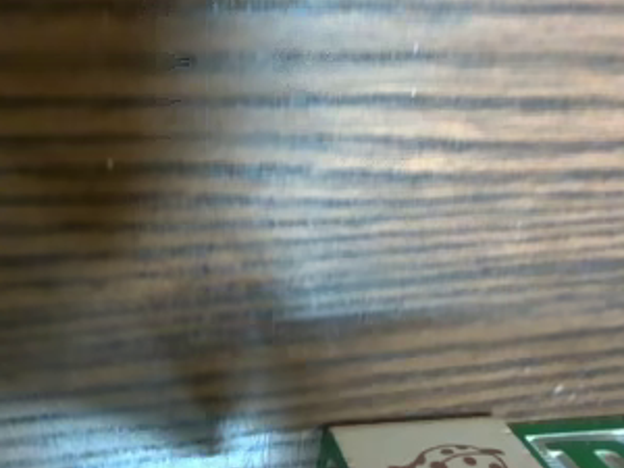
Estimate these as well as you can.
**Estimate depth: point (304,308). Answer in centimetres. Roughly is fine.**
10 cm from the camera.

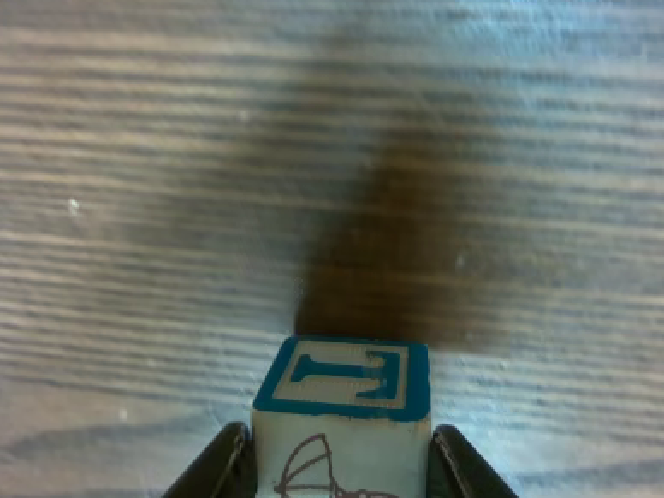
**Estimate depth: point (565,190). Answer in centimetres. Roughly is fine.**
11 cm from the camera.

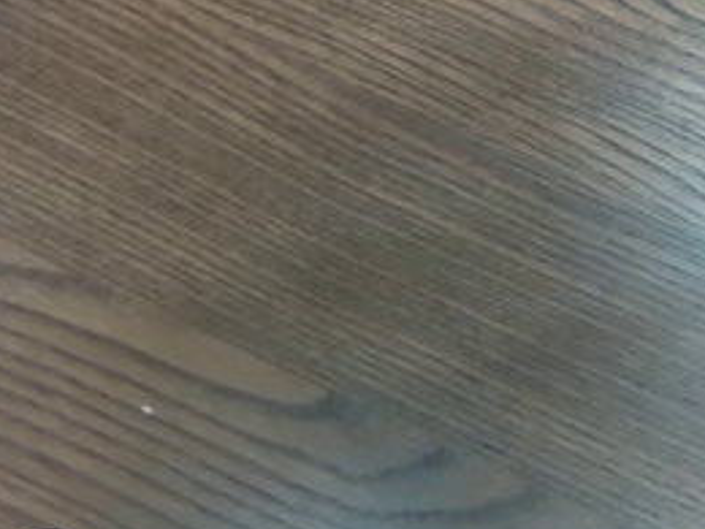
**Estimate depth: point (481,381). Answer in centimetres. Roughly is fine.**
27 cm from the camera.

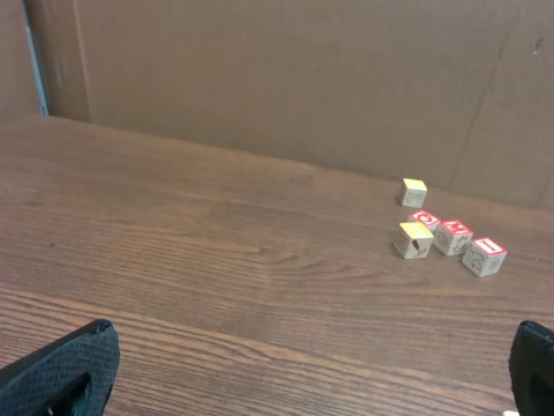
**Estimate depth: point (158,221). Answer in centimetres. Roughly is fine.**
44 cm from the camera.

